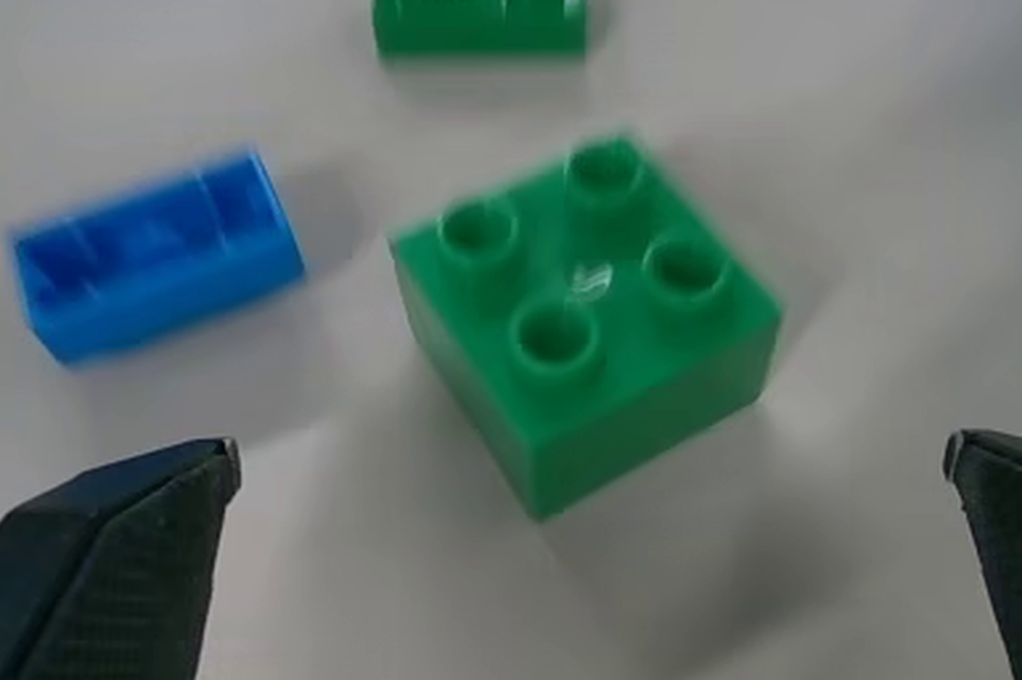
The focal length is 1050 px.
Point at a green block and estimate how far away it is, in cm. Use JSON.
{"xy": [583, 313], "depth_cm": 11.3}
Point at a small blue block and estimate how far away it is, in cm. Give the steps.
Pixel: (131, 268)
Edge pixels: (26, 306), (284, 217)
Apparent size = √((284 − 26)² + (306 − 217)²) = 273 px
True size ≈ 3.4 cm
Depth = focal length × true size / apparent size = 1050 × 3.4 / 273 = 13.1 cm
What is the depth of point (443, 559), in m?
0.12
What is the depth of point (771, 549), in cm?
12.1
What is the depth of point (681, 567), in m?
0.12
